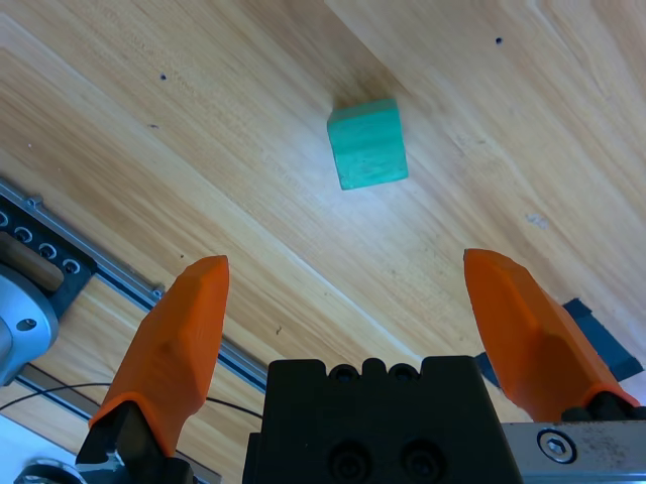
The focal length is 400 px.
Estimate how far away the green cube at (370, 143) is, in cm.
22.3
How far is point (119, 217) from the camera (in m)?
0.311
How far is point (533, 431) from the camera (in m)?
0.072
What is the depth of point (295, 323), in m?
0.345
